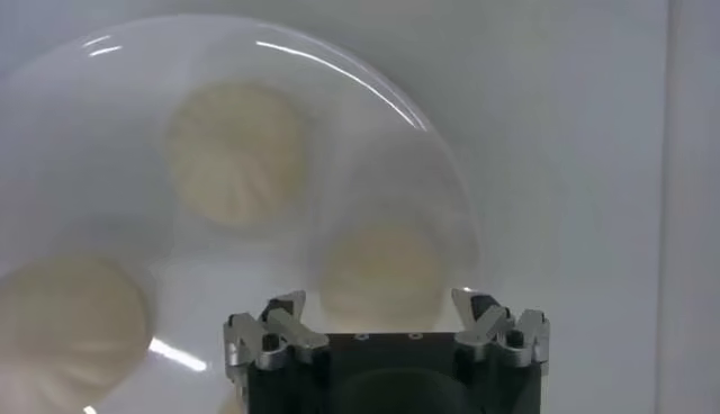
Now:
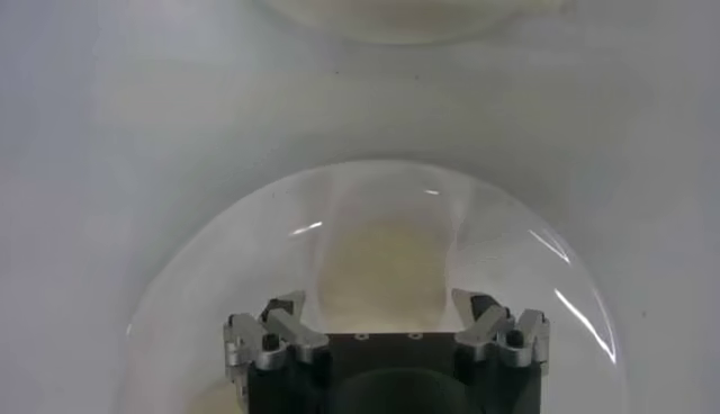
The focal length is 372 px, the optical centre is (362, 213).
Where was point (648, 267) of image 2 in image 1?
[510, 159]
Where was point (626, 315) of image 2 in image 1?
[490, 205]
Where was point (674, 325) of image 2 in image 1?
[534, 216]
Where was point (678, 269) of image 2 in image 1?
[537, 163]
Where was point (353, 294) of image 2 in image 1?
[211, 167]
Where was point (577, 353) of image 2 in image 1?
[441, 233]
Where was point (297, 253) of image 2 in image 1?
[146, 118]
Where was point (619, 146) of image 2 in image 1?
[482, 44]
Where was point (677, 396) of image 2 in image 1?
[537, 283]
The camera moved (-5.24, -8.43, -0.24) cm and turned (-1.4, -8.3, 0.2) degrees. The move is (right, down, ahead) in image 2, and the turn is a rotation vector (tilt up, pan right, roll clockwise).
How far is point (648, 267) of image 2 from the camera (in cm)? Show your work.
In image 1: (510, 159)
Lens distortion: small
Corrected for the turn = (510, 159) rotated by (1.4, 8.3, -0.2) degrees = (577, 145)
Parallax in y = 145 - 267 = -122 px
Pixels from centre = 145 - 213 = -68 px
Depth = (focal length · move down - pixels from centre · move ahead) / parallax = (372 · (-8.43) - (-68) · (-0.24)) / (-122) = (-3135.96 - 16.32) / (-122) = -3152.28 / (-122) = 25.8 cm
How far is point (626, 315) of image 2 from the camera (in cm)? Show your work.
In image 1: (490, 205)
Lens distortion: small
Corrected for the turn = (490, 205) rotated by (1.4, 8.3, -0.2) degrees = (554, 195)
Parallax in y = 195 - 315 = -120 px
Pixels from centre = 195 - 213 = -18 px
Depth = (focal length · move down - pixels from centre · move ahead) / parallax = (372 · (-8.43) - (-18) · (-0.24)) / (-120) = (-3135.96 - 4.32) / (-120) = -3140.28 / (-120) = 26.2 cm
